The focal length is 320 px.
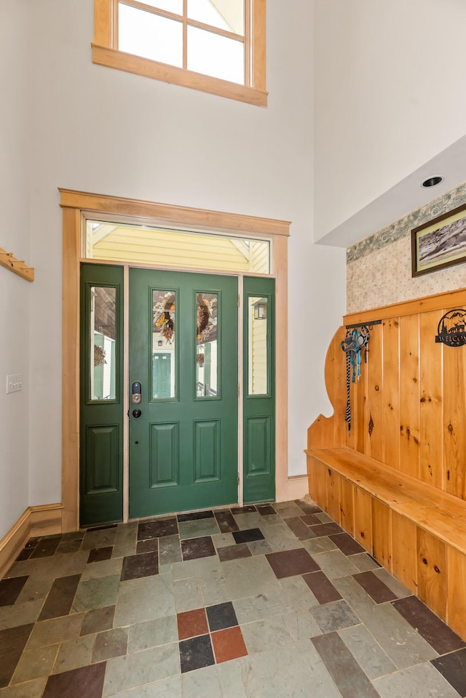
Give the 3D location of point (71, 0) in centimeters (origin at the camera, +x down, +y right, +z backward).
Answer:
(-267, -124, -241)

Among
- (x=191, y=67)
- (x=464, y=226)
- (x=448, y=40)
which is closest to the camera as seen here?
(x=448, y=40)

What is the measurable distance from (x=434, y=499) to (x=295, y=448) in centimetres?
118

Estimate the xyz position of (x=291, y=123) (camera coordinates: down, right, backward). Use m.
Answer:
(-2.13, 0.55, -2.97)

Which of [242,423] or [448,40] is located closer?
[448,40]

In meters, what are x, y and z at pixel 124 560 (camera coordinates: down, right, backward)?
(1.38, -0.71, -2.06)

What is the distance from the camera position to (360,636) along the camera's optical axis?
1491mm

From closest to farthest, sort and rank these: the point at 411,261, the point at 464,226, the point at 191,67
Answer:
the point at 464,226 < the point at 411,261 < the point at 191,67

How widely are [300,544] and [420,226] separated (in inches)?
94.5

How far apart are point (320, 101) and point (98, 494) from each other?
389cm

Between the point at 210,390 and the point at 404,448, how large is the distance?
158 cm

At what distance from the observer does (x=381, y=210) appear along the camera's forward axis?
2320mm

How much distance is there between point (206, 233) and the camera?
9.19 ft

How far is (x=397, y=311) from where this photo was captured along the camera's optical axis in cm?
244

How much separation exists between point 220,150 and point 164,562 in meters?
3.22

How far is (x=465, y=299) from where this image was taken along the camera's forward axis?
1921 mm

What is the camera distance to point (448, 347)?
80.2 inches

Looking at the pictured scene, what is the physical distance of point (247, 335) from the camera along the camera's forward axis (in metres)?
2.83

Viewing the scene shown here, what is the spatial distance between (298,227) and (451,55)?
1.49 metres

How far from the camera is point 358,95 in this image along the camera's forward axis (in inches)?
91.4

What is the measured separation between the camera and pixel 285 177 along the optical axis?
2.94m

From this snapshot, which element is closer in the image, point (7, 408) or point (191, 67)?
point (7, 408)
